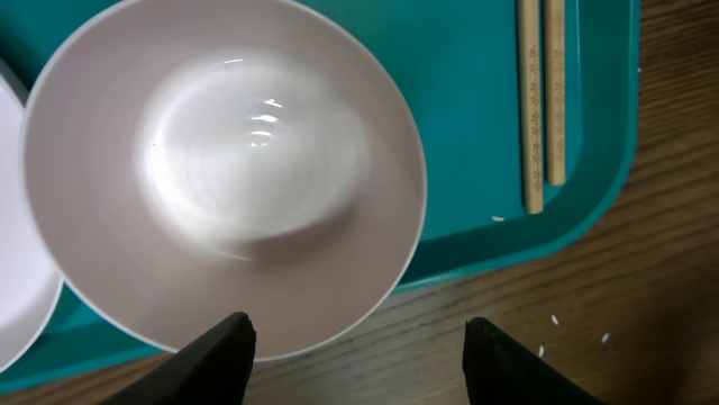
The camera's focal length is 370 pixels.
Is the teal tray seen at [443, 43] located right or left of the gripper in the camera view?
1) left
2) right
2) right
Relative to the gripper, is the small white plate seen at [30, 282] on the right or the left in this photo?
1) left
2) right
1) left
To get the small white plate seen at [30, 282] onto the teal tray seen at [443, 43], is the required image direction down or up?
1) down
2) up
2) up
